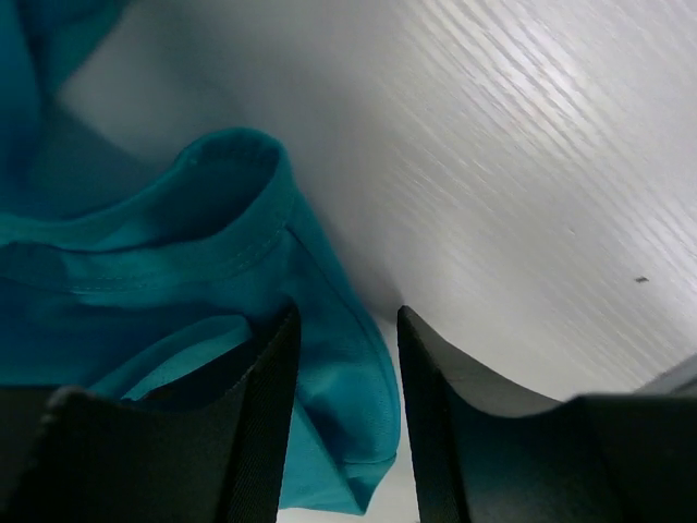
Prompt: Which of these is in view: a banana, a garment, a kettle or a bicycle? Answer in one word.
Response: Garment

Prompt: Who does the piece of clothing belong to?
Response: Can't tell from the photo

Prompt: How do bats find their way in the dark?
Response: Many bats use echolocation, making calls and listening for the echoes.

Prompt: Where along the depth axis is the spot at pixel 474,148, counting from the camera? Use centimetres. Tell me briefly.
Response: 12.0 cm or so.

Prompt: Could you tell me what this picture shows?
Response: A teal garment lies on a pale wood-grain surface, with two dark gripper fingers reaching in from the bottom edge.

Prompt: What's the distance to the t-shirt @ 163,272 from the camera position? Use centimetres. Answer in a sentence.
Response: The camera is 12.6 cm from the t-shirt @ 163,272.

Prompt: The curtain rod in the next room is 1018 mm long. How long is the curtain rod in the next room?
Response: 1018 mm

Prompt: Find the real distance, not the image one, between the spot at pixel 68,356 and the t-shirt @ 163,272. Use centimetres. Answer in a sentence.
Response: It comes to 4.4 cm.

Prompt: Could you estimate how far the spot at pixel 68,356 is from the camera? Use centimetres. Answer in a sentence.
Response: It's roughly 13.3 cm from the lens.

